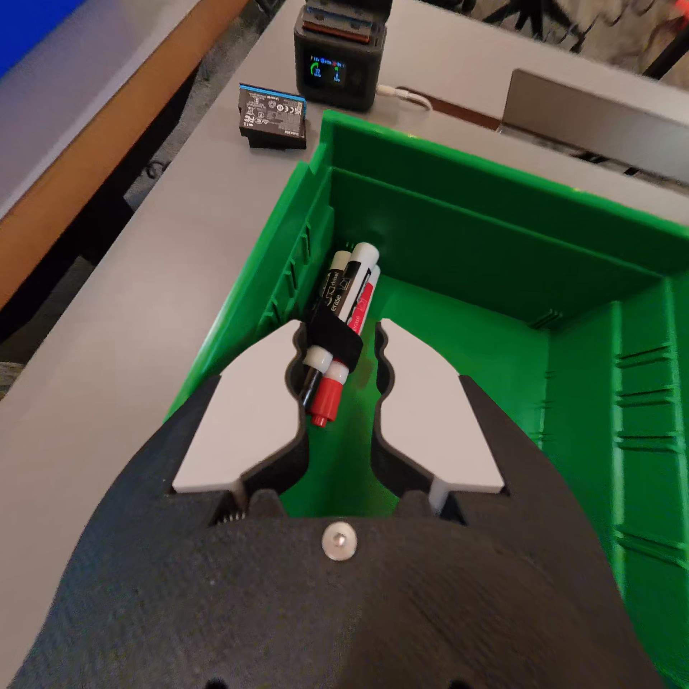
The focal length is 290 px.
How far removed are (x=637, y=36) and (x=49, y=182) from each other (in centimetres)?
297.1

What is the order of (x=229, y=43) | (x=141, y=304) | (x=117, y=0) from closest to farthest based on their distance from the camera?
(x=141, y=304), (x=117, y=0), (x=229, y=43)

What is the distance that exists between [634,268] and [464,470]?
0.590 feet

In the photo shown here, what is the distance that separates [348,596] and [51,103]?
1.075 feet

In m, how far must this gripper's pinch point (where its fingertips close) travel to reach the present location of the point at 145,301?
0.156

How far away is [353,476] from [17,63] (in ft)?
1.224

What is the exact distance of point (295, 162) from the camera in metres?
0.260

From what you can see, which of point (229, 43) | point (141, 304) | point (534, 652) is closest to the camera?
point (534, 652)

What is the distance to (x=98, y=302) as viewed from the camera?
0.203m

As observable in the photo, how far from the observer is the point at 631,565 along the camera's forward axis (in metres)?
0.136

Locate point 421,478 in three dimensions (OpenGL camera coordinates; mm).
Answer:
(17, -30, -65)

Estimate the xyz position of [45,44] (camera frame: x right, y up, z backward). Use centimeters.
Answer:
(-22.2, 22.3, -21.5)

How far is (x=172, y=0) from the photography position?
0.247 m

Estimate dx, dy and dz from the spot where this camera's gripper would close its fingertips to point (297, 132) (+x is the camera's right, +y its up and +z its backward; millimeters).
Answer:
(-38, 171, -102)

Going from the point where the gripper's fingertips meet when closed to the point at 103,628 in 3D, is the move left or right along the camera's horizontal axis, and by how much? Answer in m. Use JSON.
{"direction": "left", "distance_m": 0.032}

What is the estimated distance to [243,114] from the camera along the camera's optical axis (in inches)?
9.49

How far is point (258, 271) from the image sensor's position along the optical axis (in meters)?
0.114

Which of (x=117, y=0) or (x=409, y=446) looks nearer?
(x=409, y=446)

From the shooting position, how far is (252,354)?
102mm

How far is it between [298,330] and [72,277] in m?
0.236

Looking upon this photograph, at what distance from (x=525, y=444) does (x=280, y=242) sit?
114 millimetres

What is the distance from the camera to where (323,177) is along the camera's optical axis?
0.518ft

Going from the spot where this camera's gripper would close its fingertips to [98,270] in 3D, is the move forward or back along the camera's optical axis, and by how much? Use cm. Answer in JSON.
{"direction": "forward", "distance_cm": 6.6}

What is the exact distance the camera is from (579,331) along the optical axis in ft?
0.667

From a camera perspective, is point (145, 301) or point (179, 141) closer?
point (145, 301)

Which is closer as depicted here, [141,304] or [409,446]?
[409,446]

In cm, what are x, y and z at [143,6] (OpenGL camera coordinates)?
(-16.7, 28.1, -24.0)
